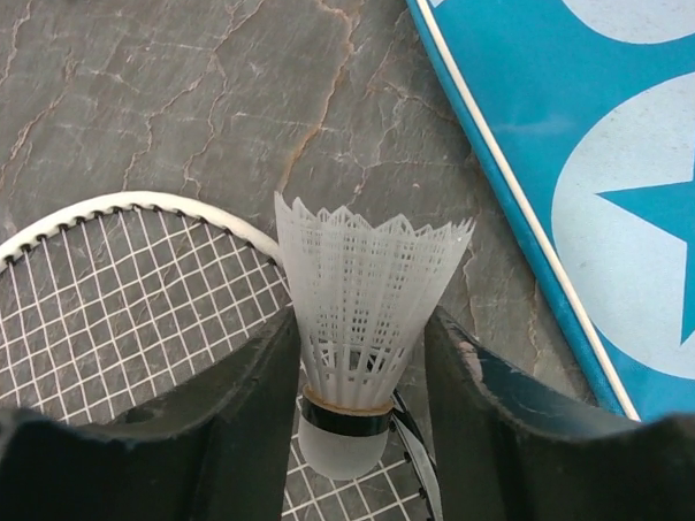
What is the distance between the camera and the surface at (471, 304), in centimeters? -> Somewhere near 17.2 centimeters.
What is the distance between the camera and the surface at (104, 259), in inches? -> About 7.8 inches from the camera.
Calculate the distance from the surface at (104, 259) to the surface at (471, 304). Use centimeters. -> My estimate is 14.2 centimeters.
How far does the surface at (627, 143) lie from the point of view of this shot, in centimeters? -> Approximately 14.9 centimeters.
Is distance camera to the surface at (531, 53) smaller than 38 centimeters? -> Yep
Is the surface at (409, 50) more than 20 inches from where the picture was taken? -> Nope
